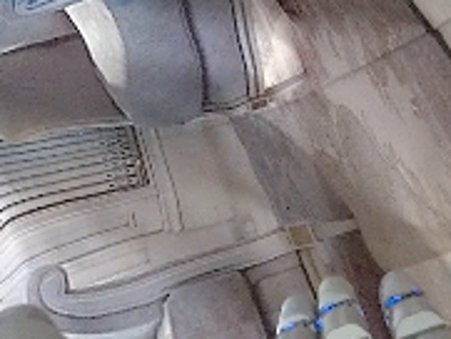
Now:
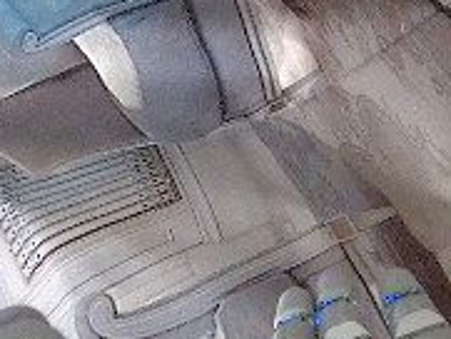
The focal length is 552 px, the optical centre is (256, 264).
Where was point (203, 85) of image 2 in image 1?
[188, 73]
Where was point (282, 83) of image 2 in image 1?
[267, 82]
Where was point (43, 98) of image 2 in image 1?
[28, 63]
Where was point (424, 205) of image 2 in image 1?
[386, 224]
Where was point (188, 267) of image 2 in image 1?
[144, 253]
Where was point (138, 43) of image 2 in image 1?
[128, 22]
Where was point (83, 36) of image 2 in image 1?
[75, 6]
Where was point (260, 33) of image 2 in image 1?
[250, 29]
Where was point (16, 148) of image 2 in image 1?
out of view
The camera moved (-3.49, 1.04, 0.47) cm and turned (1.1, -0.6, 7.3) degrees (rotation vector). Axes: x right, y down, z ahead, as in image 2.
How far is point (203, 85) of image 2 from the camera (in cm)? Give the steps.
Match in image 1: (188, 73)
Lens distortion: small, but non-square pixels can throw off triangulation
Depth by eye ~ 64.9 cm
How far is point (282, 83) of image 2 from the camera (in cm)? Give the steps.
Match in image 1: (267, 82)
Lens distortion: small, but non-square pixels can throw off triangulation
Depth by eye ~ 63.4 cm
